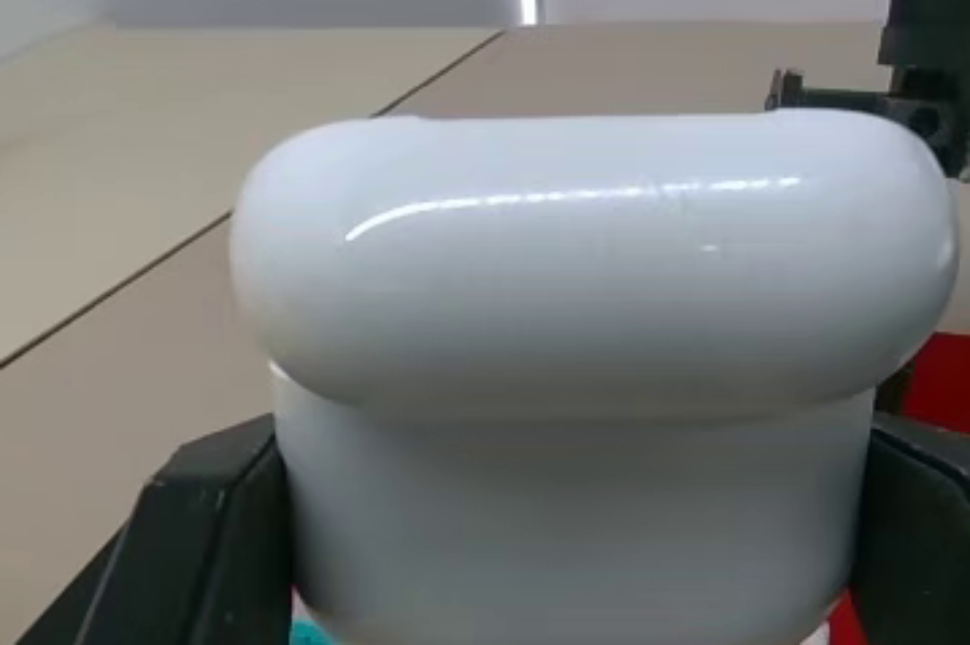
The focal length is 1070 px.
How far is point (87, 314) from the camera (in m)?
0.405
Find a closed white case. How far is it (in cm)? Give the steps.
Location: (595, 392)
Opposite edges: (275, 400), (873, 392)
Size in pixels = √((873 − 275)² + (400 − 392)²) = 598 px
Real size ≈ 4.6 cm
Distance = focal length × real size / size in pixels = 1070 × 4.6 / 598 = 8.2 cm
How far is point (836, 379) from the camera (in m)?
0.076
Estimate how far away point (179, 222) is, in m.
0.482
